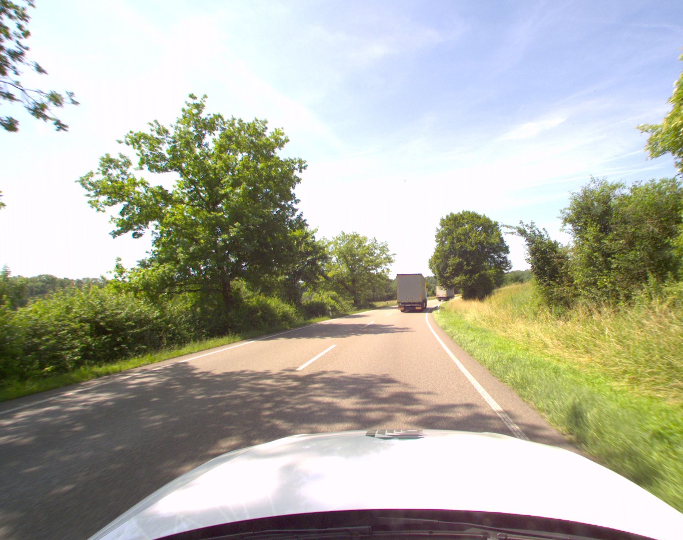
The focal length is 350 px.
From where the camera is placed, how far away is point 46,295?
35.6ft

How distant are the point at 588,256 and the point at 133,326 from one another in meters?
15.2

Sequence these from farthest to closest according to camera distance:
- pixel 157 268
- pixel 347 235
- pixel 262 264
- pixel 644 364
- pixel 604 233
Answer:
pixel 347 235 → pixel 262 264 → pixel 157 268 → pixel 604 233 → pixel 644 364

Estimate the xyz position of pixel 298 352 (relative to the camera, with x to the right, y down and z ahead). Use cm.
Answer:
(-121, 242, 1041)

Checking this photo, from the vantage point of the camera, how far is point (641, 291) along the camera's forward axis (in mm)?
8353

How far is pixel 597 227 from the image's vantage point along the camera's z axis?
33.8 feet

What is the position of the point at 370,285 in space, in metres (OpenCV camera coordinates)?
(5.13, 2.60, 57.55)

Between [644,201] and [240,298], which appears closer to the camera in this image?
[644,201]

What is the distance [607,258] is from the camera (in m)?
9.51

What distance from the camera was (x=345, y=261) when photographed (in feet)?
175

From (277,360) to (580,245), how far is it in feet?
35.1

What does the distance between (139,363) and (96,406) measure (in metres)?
4.03

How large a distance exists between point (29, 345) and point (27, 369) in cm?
59

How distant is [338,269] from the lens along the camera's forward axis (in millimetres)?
47614

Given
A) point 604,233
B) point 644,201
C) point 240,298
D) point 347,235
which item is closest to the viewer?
point 644,201

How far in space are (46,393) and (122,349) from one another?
16.0 feet

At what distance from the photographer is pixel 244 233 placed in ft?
55.9

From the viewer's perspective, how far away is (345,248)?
163 feet

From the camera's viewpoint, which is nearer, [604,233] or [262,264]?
[604,233]

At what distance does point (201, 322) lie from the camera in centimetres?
1644

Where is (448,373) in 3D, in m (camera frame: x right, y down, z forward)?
(2.20, 2.07, 6.69)

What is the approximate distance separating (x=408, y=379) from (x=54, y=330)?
372 inches
